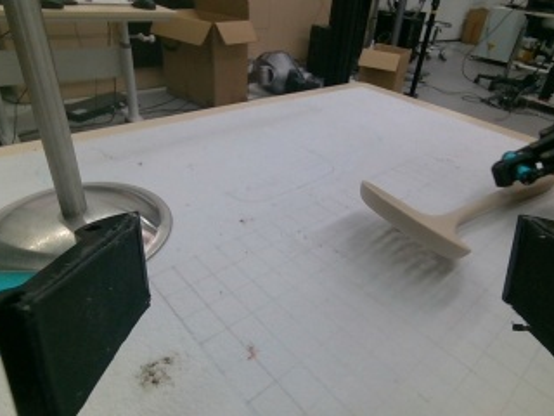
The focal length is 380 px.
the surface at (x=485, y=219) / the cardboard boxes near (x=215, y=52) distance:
2015 millimetres
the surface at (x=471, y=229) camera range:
363 millimetres
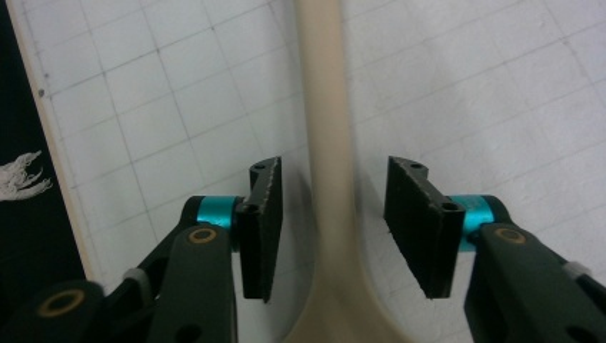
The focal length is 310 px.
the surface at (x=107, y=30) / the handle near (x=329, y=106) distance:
96 millimetres
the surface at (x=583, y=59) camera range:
110 millimetres
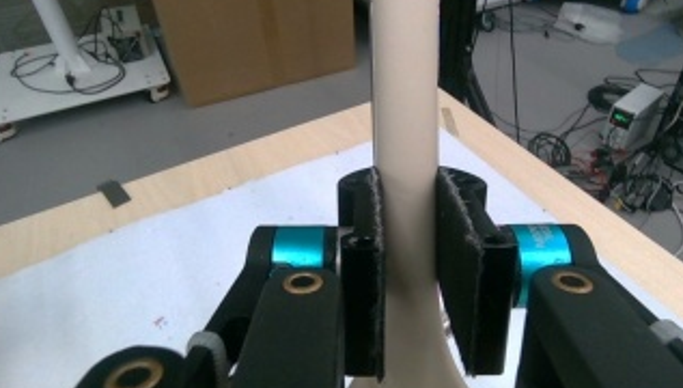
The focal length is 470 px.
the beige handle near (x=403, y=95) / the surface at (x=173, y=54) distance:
1864 millimetres
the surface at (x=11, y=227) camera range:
515 millimetres
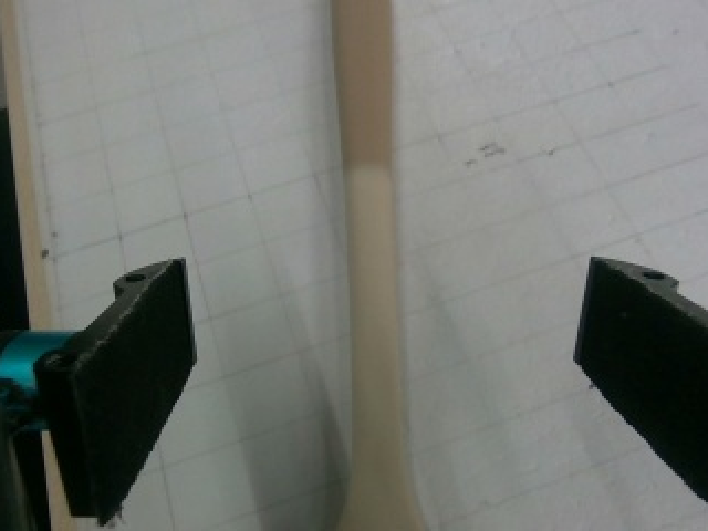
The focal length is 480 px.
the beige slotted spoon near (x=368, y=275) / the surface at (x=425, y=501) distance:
68 millimetres
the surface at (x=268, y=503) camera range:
134 millimetres
